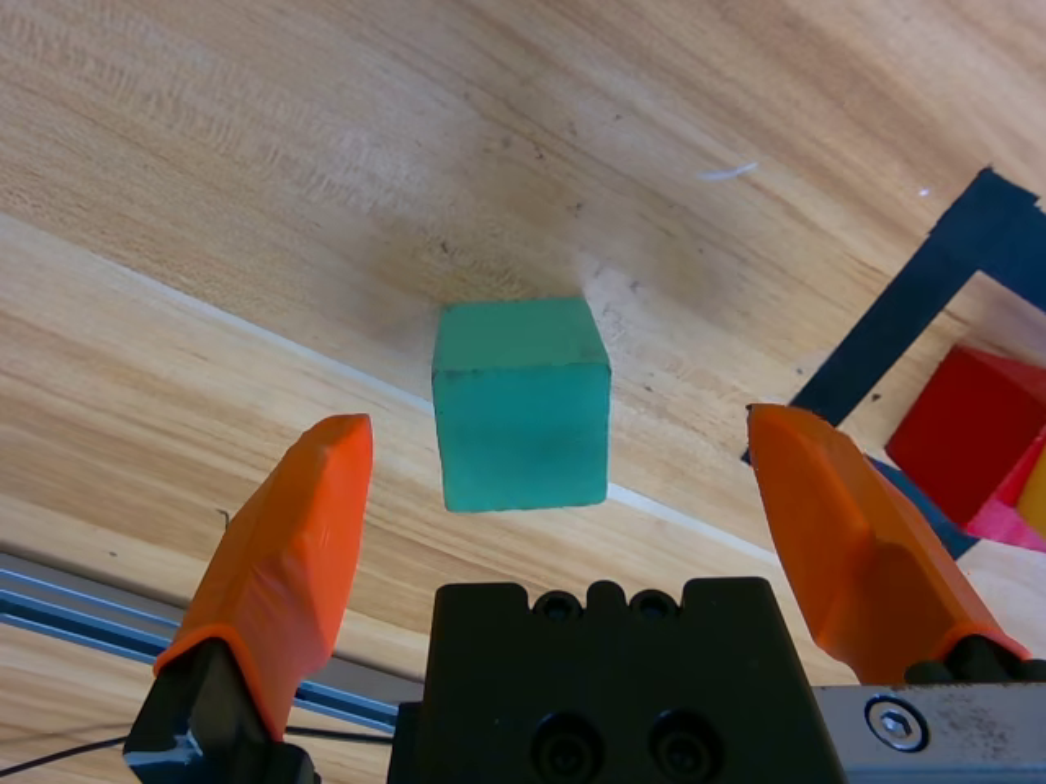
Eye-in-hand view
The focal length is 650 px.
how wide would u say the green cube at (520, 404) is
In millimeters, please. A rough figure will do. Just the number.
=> 40
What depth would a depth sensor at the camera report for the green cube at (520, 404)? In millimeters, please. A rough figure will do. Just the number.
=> 146
